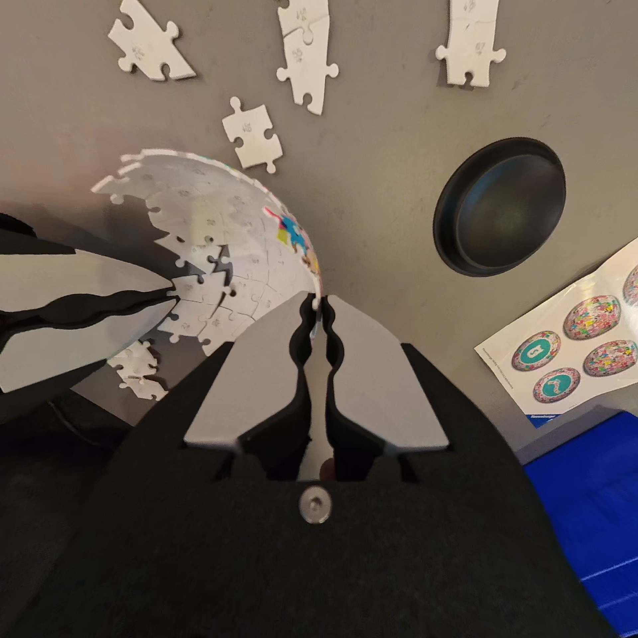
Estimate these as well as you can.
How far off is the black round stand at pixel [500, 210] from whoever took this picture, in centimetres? Approximately 17.9 cm
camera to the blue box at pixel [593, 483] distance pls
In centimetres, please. Approximately 27.1 cm
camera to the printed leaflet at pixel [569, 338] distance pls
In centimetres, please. Approximately 24.5 cm
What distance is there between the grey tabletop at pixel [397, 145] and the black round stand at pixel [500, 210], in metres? Approximately 0.082 m
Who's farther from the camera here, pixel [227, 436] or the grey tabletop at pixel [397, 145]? The grey tabletop at pixel [397, 145]
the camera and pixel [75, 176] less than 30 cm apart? Yep
